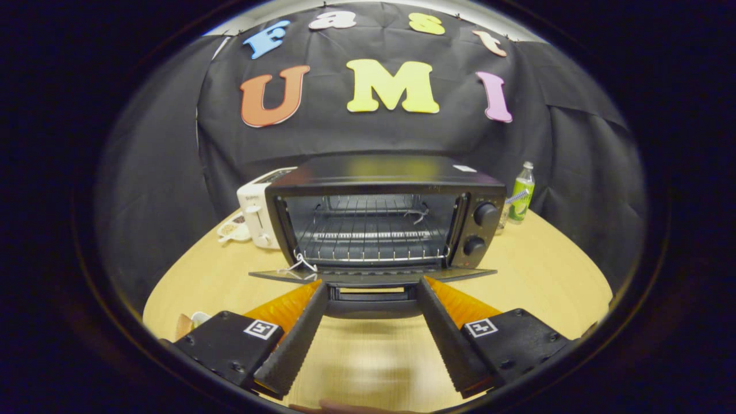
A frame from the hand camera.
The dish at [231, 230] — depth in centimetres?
The camera is 39.3 centimetres from the dish at [231, 230].
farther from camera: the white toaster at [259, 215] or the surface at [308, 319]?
The white toaster at [259, 215], by depth.
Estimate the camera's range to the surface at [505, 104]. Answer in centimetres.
Estimated at 52.5 centimetres.
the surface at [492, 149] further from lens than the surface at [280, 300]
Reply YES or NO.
YES
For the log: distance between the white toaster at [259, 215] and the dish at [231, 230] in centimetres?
18.9 centimetres or so.
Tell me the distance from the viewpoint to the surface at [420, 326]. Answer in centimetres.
Looks like 19.7 centimetres.
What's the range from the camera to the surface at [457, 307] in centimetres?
9.0 centimetres or so.
